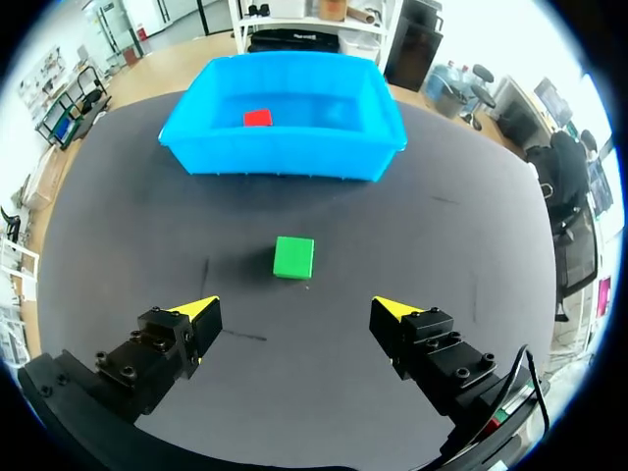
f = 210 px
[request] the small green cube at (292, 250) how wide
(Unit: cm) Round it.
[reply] 3 centimeters
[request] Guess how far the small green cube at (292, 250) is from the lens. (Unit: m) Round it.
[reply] 0.16 meters
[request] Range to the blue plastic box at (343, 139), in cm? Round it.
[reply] 15 centimeters
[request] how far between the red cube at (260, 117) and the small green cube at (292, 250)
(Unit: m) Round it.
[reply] 0.15 meters
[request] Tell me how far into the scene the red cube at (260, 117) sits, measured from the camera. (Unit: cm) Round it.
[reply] 20 centimeters
